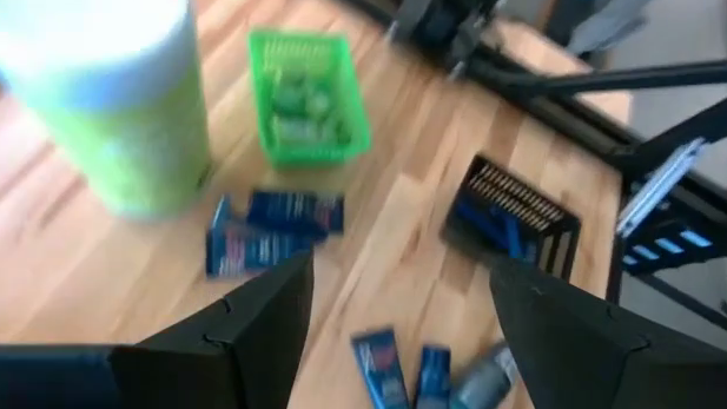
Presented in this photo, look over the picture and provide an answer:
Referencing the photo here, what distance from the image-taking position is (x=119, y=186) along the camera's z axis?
0.304 meters

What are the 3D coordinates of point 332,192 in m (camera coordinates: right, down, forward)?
(-0.035, -0.013, 0.435)

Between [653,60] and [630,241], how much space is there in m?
2.436

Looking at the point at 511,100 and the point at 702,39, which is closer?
the point at 511,100

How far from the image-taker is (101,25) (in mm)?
199

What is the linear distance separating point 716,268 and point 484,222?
7.081 feet

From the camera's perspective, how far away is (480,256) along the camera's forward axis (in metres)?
0.436

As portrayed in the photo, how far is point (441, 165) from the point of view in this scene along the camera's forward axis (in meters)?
0.494

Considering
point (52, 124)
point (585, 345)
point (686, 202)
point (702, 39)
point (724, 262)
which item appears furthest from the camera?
point (702, 39)

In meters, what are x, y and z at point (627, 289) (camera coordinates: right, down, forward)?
(1.155, 0.371, 1.633)

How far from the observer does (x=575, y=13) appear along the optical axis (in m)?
2.359

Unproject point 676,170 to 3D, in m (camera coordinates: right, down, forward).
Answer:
(0.428, -0.047, 0.510)

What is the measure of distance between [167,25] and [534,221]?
438mm

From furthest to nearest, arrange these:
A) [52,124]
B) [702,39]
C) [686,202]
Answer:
[702,39] → [686,202] → [52,124]

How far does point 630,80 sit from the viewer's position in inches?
18.37

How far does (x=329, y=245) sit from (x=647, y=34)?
3.091 metres

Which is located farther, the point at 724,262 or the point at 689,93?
the point at 689,93

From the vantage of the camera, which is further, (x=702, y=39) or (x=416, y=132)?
(x=702, y=39)

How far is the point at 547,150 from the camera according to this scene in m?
0.561

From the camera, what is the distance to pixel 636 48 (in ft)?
7.893

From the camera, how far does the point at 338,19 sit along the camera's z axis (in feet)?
1.772

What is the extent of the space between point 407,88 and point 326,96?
0.424 ft

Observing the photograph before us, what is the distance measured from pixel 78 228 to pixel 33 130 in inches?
4.39
